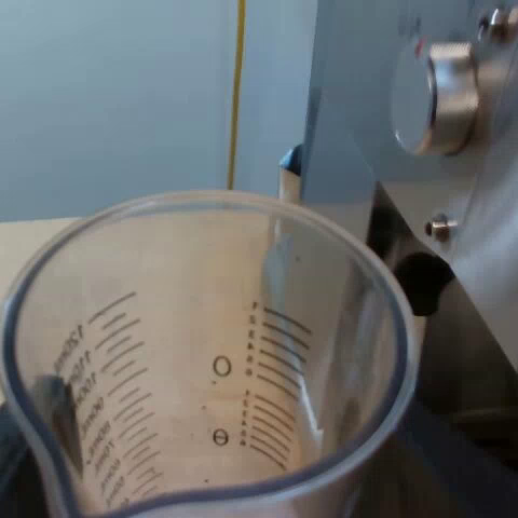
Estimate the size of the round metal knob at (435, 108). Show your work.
Real size ≈ 3.6 cm
Endpoints: (435, 43), (435, 152)
Size in pixels = 152 − 43 = 109 px
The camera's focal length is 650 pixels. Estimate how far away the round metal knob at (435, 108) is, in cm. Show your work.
Depth = focal length × real size ÷ size in pixels = 650 × 3.6 ÷ 109 = 21.5 cm
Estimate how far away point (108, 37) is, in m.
1.039
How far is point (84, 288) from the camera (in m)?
0.106
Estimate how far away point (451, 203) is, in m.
0.233
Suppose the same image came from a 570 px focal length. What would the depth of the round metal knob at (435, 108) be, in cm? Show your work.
Depth = focal length × real size ÷ size in pixels = 570 × 3.6 ÷ 109 = 18.8 cm
